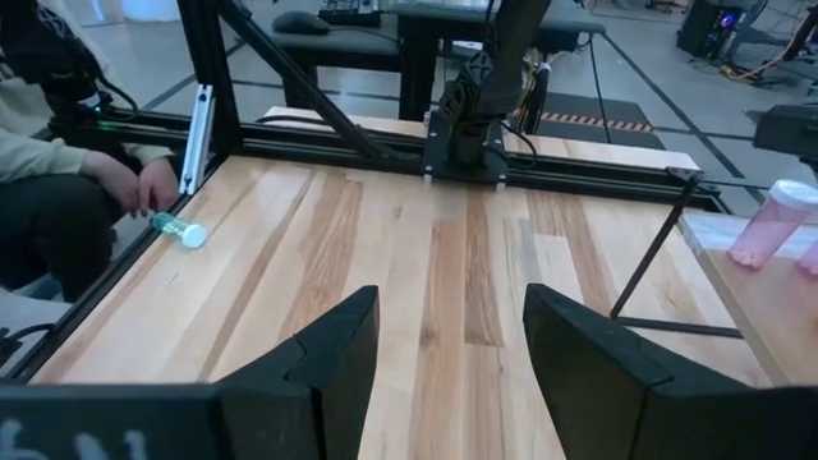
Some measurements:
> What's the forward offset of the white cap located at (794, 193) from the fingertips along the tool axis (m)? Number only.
0.157
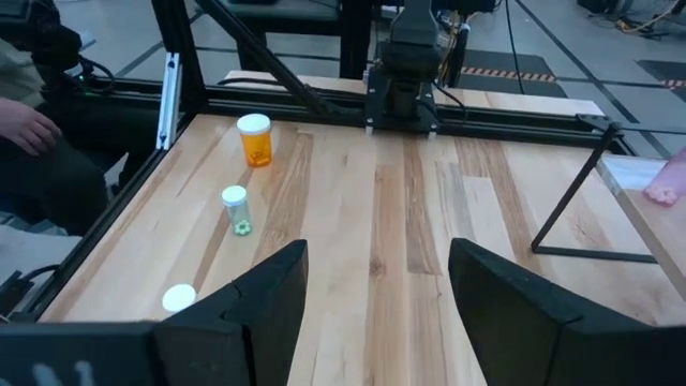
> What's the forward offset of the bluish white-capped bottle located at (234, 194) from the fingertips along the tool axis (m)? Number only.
0.266
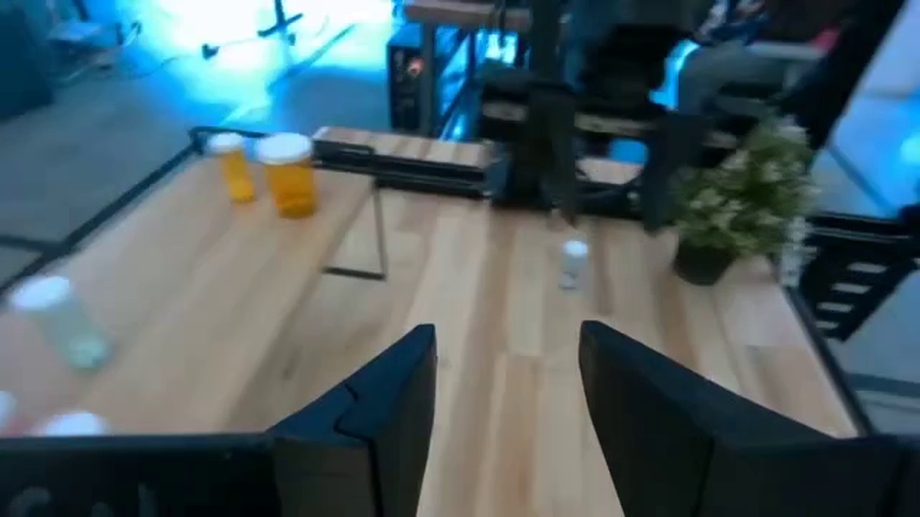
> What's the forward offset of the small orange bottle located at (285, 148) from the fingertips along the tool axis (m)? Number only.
0.314
